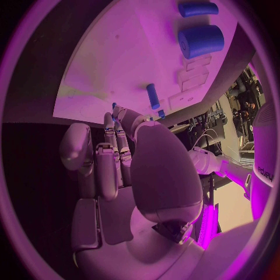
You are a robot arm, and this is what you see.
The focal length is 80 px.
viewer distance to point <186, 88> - 0.151 meters
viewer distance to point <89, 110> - 0.167 meters
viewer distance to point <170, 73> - 0.130 meters
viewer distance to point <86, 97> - 0.126 meters
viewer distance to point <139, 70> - 0.114 meters
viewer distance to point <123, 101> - 0.185 meters
